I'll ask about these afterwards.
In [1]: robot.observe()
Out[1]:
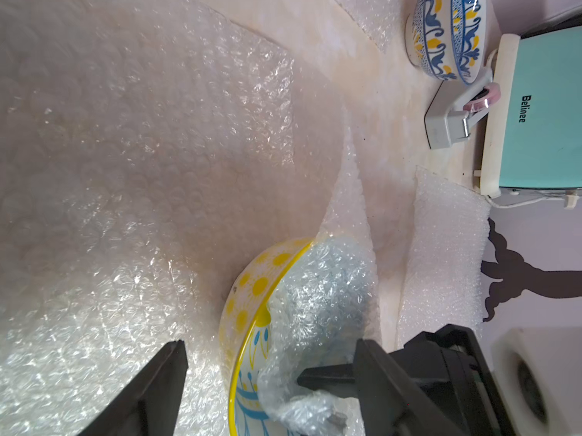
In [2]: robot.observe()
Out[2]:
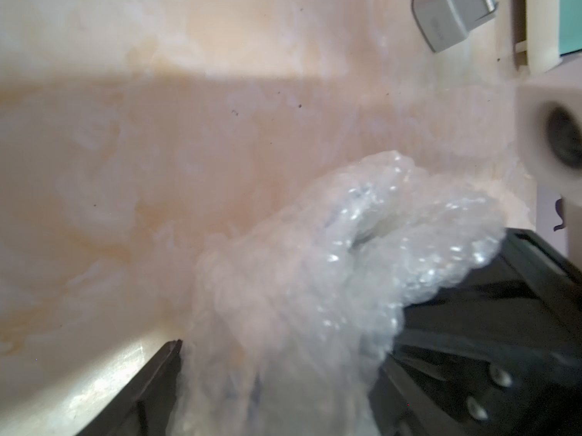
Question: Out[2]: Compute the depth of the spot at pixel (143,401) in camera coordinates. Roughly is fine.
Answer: ~66 millimeters

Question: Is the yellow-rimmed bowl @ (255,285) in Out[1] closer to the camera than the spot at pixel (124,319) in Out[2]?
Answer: nope

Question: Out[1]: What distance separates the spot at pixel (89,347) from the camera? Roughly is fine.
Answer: ~114 millimeters

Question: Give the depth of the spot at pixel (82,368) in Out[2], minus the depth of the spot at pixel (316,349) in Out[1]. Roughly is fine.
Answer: -74 millimeters

